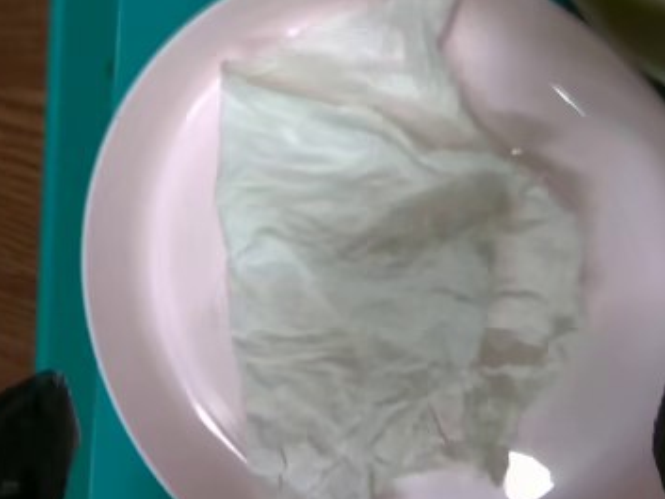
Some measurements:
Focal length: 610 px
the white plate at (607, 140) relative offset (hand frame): 0.060 m right, 0.018 m up, 0.070 m forward
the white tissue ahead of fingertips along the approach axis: 0.074 m
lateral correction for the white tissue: right
